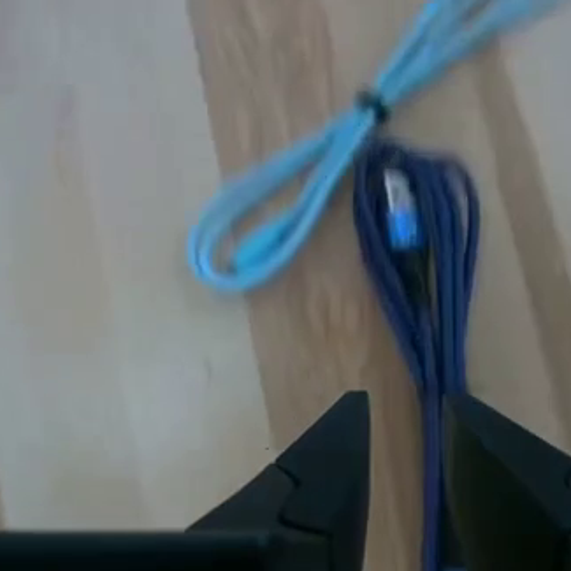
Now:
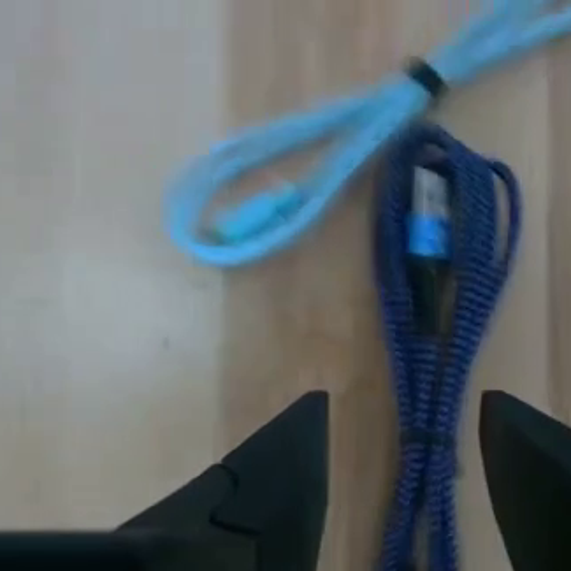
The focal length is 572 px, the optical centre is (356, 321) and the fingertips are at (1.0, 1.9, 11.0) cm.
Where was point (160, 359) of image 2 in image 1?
[207, 383]
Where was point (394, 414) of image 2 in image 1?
[414, 403]
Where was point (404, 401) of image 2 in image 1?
[419, 379]
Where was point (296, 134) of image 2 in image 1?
[282, 169]
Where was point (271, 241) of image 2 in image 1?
[278, 261]
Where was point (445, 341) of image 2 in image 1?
[438, 316]
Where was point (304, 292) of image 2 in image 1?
[315, 302]
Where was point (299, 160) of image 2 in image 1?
[289, 193]
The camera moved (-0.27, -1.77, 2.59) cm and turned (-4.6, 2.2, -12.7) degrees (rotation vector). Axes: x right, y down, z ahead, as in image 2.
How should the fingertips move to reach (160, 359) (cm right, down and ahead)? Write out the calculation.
Same point in image 1: (207, 383)
Lens distortion: small
Without the rotation = (207, 383) rotated by (4.6, -2.2, 12.7) degrees = (179, 301)
Shift in y = 301 − 359 = -58 px
Pixels from centre = 301 − 321 = -20 px
Depth = (focal length × move down − pixels from centre × move ahead) ÷ shift = (572 × (-1.77) − (-20) × 2.59) ÷ (-58) = (-1012.44 − (-51.8)) ÷ (-58) = -960.64 ÷ (-58) = 16.6 cm
Right of the camera = (x − centre x) × depth ÷ focal length = (160 − 356) × 16.6 ÷ 572 = -5.7 cm
Down from the camera = (y − centre y) × depth ÷ focal length = (359 − 321) × 16.6 ÷ 572 = 1.1 cm
Offset = (right, down, depth) − fingertips = (-5.7, 1.1, 16.6) − (1.0, 1.9, 11.0) = (-6.7, -0.8, 5.6) cm
Between the fingers? no
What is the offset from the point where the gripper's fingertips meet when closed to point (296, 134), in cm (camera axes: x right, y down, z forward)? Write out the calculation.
Same point in image 1: (282, 169)
Lens distortion: small
Without the rotation = (282, 169) rotated by (4.6, -2.2, 12.7) degrees = (299, 103)
Shift in y = 103 − 134 = -31 px
Pixels from centre = 103 − 321 = -218 px
Depth = (focal length × move down − pixels from centre × move ahead) ÷ shift = (572 × (-1.77) − (-218) × 2.59) ÷ (-31) = (-1012.44 − (-564.62)) ÷ (-31) = -447.82 ÷ (-31) = 14.4 cm
Right of the camera = (x − centre x) × depth ÷ focal length = (296 − 356) × 14.4 ÷ 572 = -1.5 cm
Down from the camera = (y − centre y) × depth ÷ focal length = (134 − 321) × 14.4 ÷ 572 = -4.7 cm
Offset = (right, down, depth) − fingertips = (-1.5, -4.7, 14.4) − (1.0, 1.9, 11.0) = (-2.5, -6.6, 3.4) cm
Between the fingers? no
